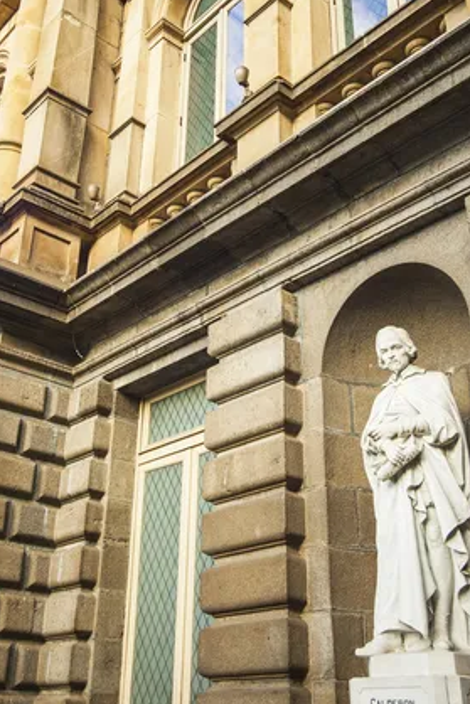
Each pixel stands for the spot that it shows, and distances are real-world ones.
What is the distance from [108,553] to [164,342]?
2068mm

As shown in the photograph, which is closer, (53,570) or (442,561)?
(442,561)

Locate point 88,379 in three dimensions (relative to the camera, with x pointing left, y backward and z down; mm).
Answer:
(1537, -9399, 289)

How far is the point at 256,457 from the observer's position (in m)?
6.90

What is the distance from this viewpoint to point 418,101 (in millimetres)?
6272

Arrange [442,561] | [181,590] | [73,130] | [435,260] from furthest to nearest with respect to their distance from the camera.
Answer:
[73,130], [181,590], [435,260], [442,561]

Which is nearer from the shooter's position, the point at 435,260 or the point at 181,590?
the point at 435,260

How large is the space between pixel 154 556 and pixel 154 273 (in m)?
2.66

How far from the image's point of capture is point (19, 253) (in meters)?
9.70

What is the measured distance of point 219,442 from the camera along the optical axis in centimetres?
725

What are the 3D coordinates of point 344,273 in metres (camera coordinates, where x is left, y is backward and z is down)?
(-0.87, -7.04, -0.62)

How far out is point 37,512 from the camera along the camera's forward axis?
8820mm

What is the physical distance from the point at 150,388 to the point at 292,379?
8.18 ft

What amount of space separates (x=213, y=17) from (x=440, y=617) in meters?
8.32

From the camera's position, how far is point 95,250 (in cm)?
1029

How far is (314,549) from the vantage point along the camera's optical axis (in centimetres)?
645

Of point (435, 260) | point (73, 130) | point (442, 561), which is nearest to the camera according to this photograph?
point (442, 561)

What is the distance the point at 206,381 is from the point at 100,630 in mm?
2466

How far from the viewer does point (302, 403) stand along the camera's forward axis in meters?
6.93

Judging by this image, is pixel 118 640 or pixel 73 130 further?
pixel 73 130

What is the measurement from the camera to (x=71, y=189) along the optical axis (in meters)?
10.5

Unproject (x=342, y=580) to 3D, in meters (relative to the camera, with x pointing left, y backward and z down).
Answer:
(-0.75, -6.35, 1.59)

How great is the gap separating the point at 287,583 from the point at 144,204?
4.90 m
